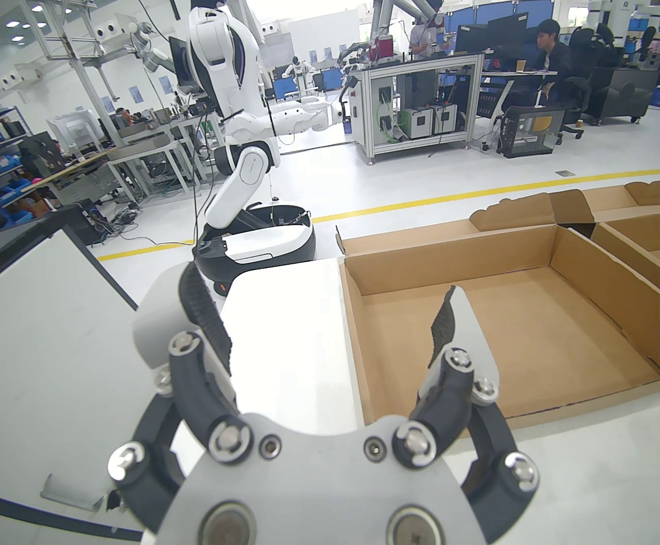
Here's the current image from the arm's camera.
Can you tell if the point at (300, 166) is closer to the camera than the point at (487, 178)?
No.

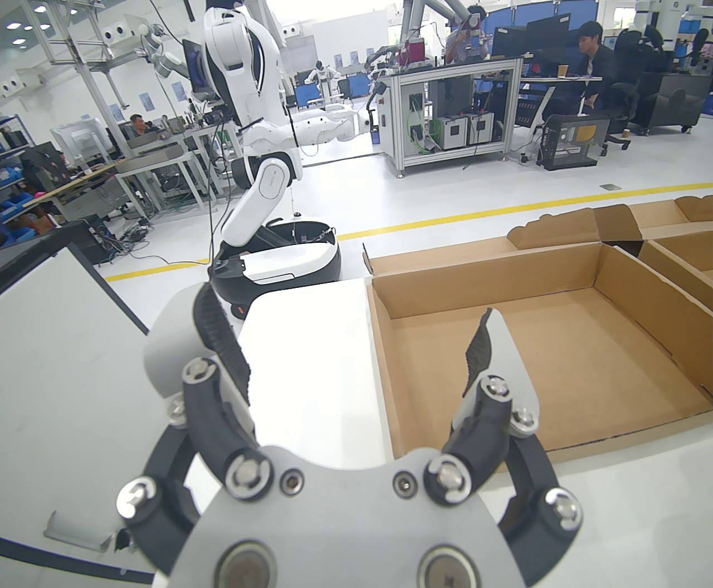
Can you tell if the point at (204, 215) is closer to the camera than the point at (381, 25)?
Yes.

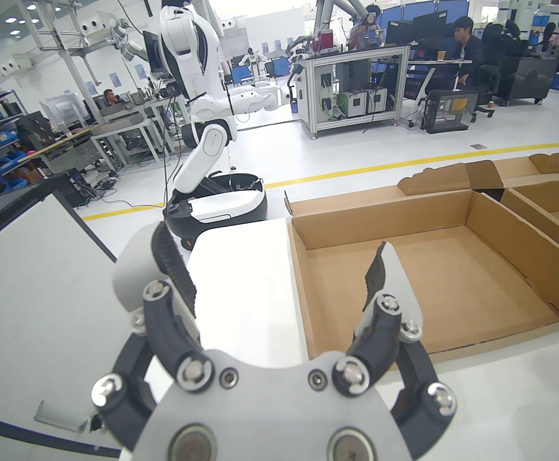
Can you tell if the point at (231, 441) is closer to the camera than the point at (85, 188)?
Yes.

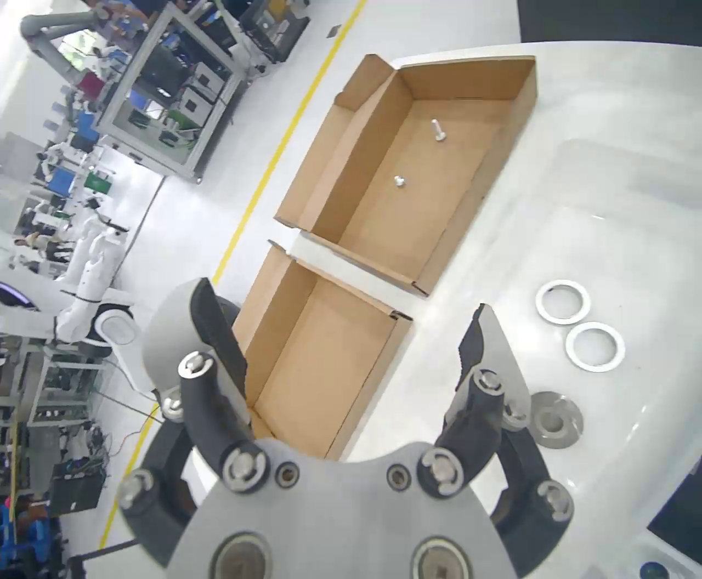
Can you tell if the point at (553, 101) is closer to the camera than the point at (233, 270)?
Yes.

